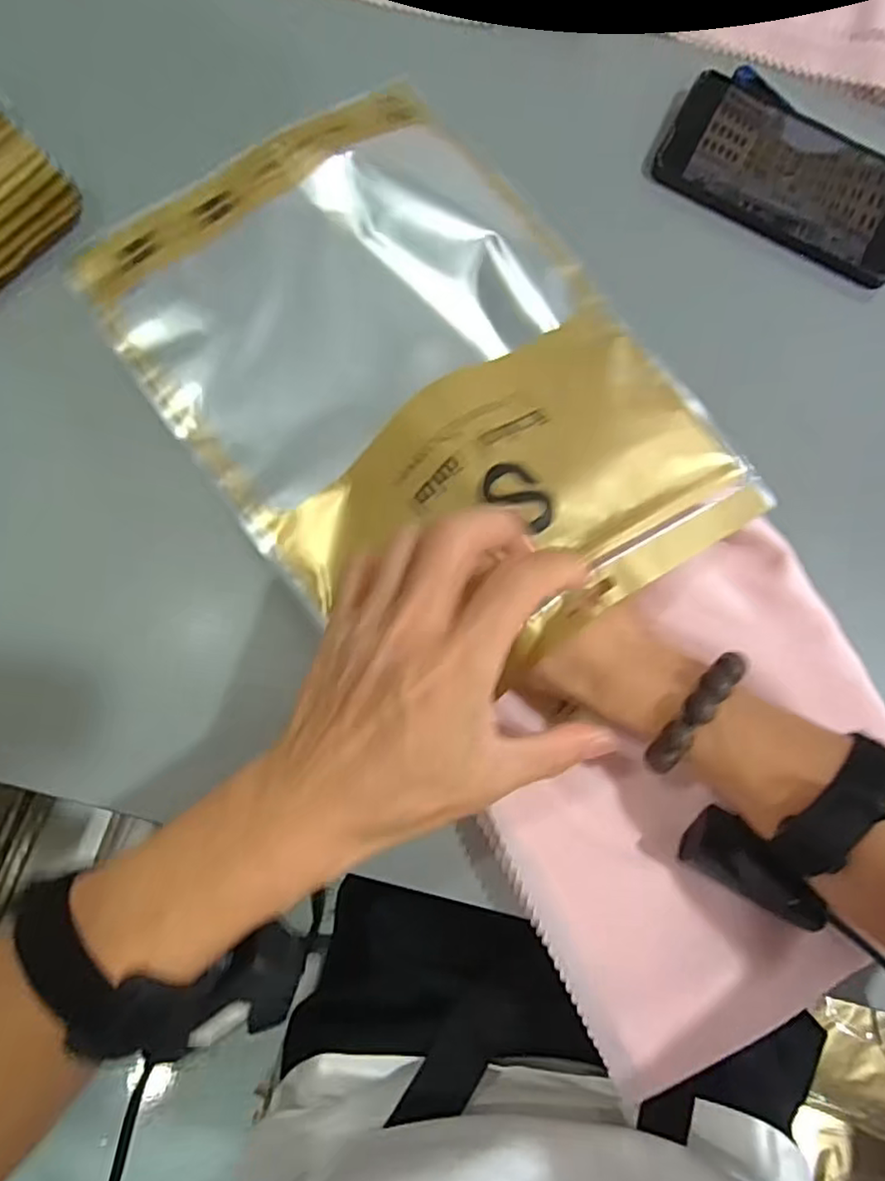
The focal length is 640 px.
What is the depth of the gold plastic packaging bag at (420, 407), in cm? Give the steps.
Endpoints: (238, 159), (615, 602)
True span ≈ 31.6 cm
Apparent span = √((615 − 238)² + (602 − 159)²) = 582 px
Depth = focal length × true span / apparent span = 640 × 31.6 / 582 = 34.7 cm
